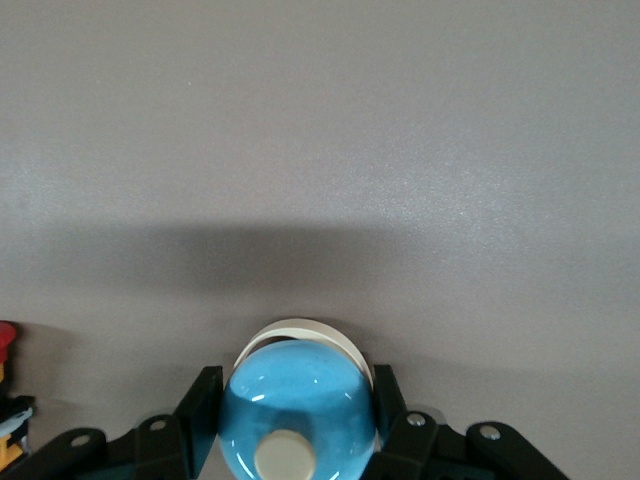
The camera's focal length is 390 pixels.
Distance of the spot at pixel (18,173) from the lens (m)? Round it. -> Around 0.18 meters
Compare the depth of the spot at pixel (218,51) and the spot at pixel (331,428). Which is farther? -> The spot at pixel (218,51)
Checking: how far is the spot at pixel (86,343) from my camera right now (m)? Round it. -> Around 0.18 meters
